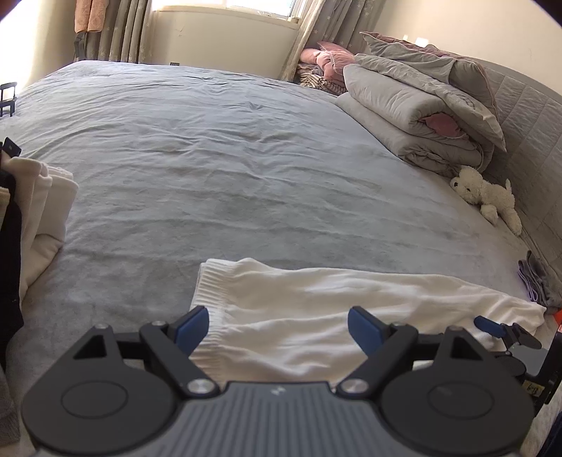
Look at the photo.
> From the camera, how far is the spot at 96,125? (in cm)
Around 39.9cm.
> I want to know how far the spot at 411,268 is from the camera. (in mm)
It's about 343mm away.
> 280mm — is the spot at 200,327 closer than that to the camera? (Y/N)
Y
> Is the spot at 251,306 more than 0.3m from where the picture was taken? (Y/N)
N
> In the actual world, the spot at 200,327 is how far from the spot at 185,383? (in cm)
The distance is about 6.5cm.
